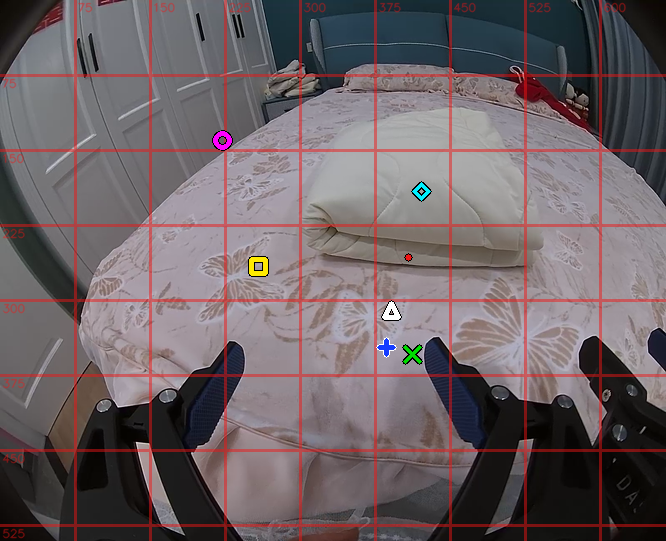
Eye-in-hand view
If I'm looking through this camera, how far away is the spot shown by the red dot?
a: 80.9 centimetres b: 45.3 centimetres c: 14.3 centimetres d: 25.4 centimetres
d: 25.4 centimetres

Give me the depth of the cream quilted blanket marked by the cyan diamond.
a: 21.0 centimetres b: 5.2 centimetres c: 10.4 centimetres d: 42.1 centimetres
a: 21.0 centimetres

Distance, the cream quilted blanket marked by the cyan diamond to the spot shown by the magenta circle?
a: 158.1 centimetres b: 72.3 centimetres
a: 158.1 centimetres

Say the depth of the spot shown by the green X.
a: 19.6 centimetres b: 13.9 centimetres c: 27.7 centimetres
a: 19.6 centimetres

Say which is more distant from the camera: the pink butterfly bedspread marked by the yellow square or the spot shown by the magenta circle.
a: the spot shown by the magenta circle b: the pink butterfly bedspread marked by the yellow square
a: the spot shown by the magenta circle

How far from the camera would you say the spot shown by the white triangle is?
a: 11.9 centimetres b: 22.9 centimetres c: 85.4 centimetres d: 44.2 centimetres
b: 22.9 centimetres

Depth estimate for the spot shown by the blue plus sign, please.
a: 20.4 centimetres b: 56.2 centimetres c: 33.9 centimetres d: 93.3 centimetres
a: 20.4 centimetres

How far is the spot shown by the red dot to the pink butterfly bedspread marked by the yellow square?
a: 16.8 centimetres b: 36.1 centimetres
a: 16.8 centimetres

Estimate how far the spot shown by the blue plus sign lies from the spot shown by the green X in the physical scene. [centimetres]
2.3 centimetres

